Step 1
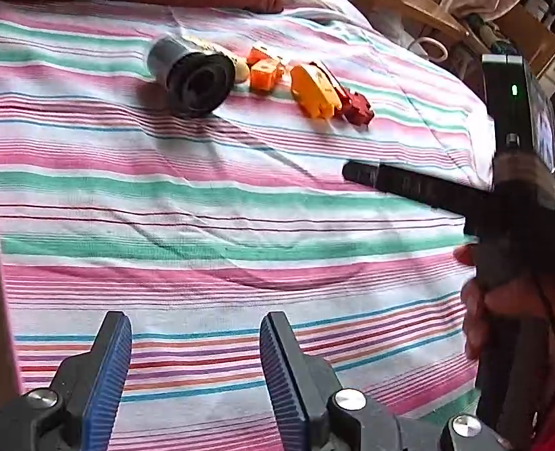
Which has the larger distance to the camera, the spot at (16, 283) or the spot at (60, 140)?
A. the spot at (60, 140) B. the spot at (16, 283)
A
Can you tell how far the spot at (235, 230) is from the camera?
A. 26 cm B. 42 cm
A
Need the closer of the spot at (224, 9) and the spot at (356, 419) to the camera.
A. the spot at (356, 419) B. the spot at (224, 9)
A
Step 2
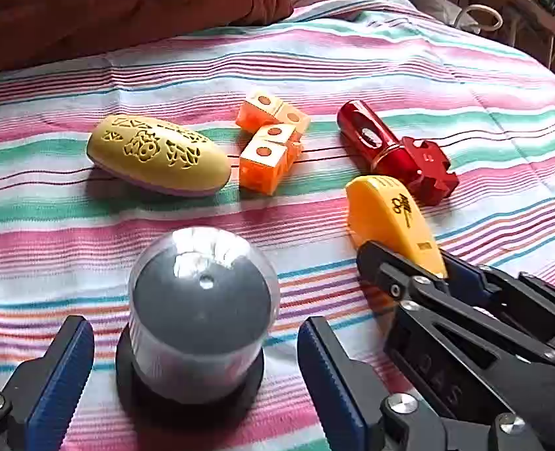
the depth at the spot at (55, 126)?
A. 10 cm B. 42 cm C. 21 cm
C
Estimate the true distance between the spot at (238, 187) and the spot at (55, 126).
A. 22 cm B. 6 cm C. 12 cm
C
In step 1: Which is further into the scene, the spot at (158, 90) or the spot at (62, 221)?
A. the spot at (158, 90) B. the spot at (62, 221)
A
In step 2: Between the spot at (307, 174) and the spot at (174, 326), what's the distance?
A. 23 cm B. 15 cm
B
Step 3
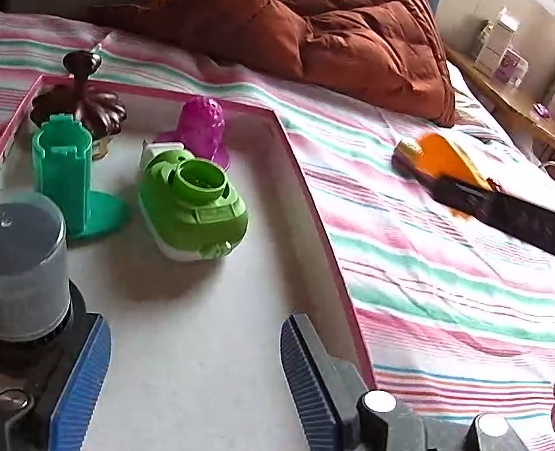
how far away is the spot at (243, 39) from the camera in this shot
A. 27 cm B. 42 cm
B
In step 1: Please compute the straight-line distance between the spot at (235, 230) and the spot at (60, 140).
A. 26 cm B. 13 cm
B
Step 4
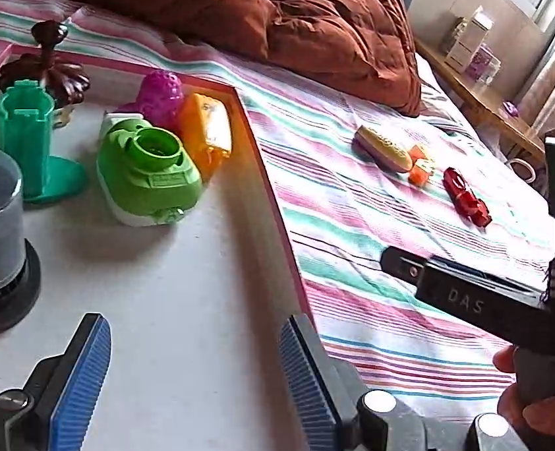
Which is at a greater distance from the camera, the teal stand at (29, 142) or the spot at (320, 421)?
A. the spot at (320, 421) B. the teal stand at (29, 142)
B
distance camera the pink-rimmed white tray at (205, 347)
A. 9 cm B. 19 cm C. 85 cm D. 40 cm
B
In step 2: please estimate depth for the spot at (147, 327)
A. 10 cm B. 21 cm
A
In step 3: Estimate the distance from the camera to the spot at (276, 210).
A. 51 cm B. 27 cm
B
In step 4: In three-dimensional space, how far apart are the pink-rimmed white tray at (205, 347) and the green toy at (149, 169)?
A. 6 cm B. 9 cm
B
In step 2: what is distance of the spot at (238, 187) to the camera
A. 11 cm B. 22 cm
B
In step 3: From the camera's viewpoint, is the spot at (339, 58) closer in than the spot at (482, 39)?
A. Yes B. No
A
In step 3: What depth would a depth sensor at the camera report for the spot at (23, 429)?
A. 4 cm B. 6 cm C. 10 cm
B
